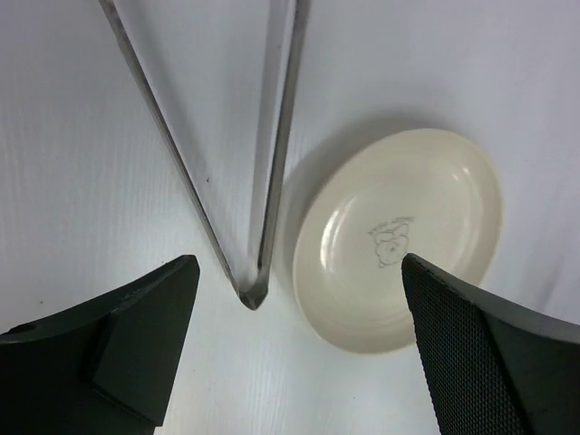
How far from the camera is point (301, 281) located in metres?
0.274

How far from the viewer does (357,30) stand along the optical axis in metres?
0.237

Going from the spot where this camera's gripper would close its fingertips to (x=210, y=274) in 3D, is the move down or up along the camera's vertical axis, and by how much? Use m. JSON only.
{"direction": "down", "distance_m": 0.022}

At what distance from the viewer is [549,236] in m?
0.384

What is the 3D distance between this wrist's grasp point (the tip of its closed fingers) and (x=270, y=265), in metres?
0.130

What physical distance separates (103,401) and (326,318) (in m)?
0.234

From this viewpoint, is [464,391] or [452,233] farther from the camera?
[452,233]

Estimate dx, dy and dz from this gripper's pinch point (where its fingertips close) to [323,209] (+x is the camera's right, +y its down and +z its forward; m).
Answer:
(0.021, -0.025, 0.116)

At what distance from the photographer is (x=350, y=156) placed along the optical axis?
26.7 cm

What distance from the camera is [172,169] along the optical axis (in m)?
0.228

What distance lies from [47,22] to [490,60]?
0.303 metres

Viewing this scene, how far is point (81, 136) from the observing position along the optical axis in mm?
204

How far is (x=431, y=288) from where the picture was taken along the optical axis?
0.116 metres

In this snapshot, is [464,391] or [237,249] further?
[237,249]

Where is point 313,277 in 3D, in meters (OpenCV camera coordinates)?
(0.015, 0.048, 0.285)

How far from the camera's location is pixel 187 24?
0.203 metres

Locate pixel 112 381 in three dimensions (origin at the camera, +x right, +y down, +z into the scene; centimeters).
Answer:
(-4.4, 4.0, 8.5)

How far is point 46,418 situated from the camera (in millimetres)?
67

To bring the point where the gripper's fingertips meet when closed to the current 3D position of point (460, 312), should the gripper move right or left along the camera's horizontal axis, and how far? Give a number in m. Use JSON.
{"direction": "right", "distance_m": 0.044}

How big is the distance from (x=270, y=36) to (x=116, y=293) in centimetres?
18.3

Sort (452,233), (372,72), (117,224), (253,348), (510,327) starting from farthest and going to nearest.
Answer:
(452,233)
(253,348)
(372,72)
(117,224)
(510,327)

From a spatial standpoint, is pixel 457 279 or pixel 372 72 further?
pixel 372 72

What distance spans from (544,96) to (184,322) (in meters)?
0.353

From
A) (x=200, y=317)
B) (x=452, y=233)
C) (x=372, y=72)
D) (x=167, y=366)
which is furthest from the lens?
(x=452, y=233)

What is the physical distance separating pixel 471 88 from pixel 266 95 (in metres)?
0.172

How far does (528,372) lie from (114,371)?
0.091 m

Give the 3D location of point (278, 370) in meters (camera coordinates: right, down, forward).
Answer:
(-0.014, 0.136, 0.316)
